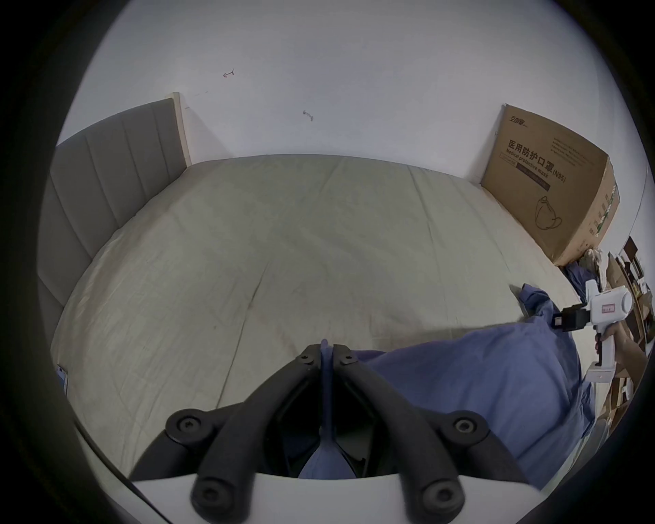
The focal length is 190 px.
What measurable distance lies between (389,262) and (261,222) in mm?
255

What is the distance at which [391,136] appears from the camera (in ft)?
2.264

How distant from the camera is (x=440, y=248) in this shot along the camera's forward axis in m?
0.348

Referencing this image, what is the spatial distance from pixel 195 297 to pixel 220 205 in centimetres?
26.6

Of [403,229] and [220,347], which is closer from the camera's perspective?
[220,347]

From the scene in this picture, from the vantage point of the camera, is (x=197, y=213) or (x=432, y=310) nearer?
(x=432, y=310)

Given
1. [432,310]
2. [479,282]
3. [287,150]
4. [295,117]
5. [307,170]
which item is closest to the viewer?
[432,310]

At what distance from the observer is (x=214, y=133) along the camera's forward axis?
0.645 m

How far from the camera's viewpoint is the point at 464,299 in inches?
10.40

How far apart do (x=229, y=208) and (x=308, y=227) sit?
0.205 metres

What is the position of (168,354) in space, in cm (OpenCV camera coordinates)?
(-20.5, 11.8, 17.4)

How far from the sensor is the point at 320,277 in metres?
0.281

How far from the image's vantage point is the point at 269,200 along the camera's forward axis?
1.417ft

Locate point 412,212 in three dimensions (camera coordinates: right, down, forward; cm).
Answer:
(20.9, -12.5, 43.8)

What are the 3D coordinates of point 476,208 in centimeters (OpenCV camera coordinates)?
(50.8, -18.5, 52.0)

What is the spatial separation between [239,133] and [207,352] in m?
0.859

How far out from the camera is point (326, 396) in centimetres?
8.4

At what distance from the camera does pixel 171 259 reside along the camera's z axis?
283 millimetres

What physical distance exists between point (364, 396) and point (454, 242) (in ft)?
1.366

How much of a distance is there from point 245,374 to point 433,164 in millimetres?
1029

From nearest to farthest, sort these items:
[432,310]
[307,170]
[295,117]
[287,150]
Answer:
1. [432,310]
2. [307,170]
3. [295,117]
4. [287,150]

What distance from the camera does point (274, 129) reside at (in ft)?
2.200

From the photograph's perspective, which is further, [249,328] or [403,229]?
[403,229]
